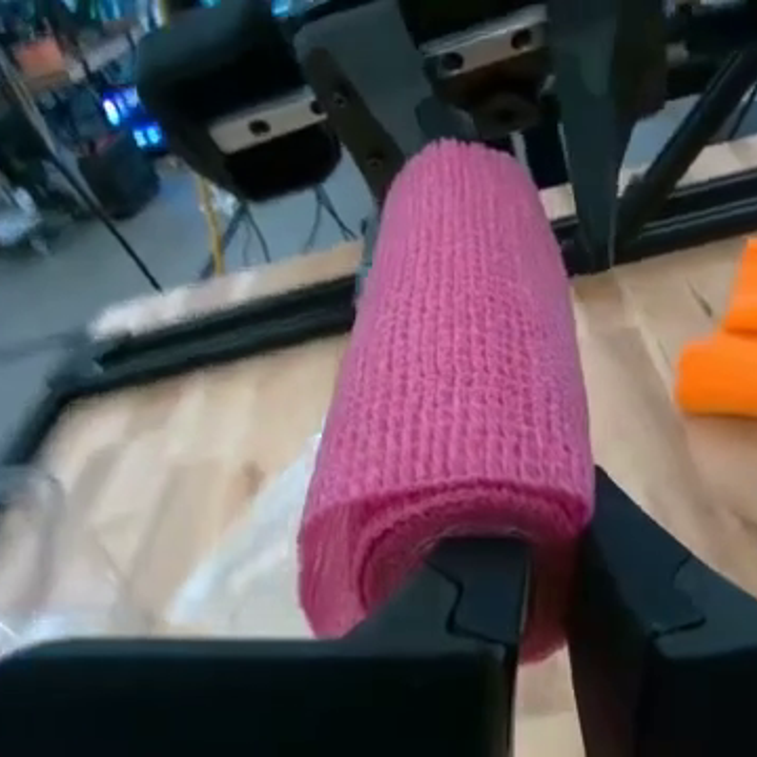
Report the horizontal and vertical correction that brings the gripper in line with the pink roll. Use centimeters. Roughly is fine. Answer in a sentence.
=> The offset is 1 cm left and 2 cm up.
